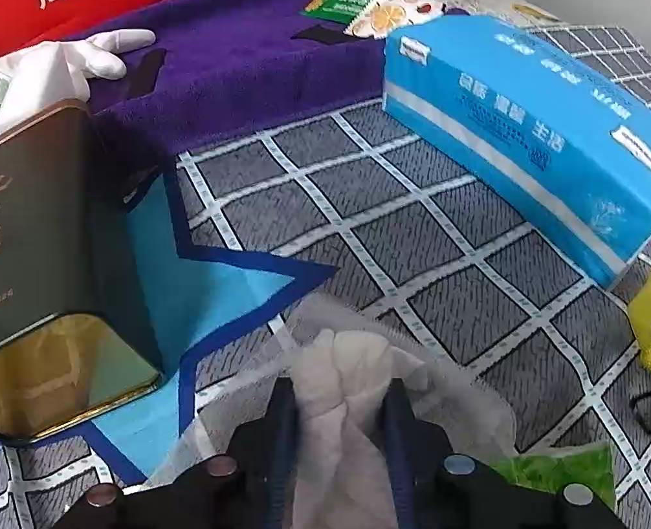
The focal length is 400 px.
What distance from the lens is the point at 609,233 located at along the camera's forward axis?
0.427 feet

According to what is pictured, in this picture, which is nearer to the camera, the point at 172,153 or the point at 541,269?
the point at 541,269

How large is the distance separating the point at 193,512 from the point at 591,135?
0.172 meters

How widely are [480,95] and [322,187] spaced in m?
0.083

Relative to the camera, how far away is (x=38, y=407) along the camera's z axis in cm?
10.4

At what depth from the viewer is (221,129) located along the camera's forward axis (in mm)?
198

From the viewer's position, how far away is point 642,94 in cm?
27.1

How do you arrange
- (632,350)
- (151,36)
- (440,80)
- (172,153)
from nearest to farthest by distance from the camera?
(632,350)
(440,80)
(172,153)
(151,36)

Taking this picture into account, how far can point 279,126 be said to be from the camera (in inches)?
8.32

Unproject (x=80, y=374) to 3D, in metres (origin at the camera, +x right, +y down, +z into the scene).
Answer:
(-0.076, 0.032, 0.103)

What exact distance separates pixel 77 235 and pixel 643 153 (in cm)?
20.3

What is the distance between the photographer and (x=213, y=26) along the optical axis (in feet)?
1.004

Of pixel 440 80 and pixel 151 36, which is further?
pixel 151 36

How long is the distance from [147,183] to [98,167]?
0.048 meters

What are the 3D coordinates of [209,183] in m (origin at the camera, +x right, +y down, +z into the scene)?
(-0.056, -0.039, 0.183)

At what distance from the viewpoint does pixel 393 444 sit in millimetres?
88

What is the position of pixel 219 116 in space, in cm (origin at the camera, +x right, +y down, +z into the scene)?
(-5.5, -7.7, 19.2)

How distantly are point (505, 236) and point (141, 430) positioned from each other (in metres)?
0.170

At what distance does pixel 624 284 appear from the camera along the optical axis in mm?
147

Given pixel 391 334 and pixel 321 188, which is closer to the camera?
pixel 391 334

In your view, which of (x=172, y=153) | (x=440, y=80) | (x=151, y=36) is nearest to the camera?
(x=440, y=80)

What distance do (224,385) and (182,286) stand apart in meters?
0.047

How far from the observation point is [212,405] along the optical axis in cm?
12.4
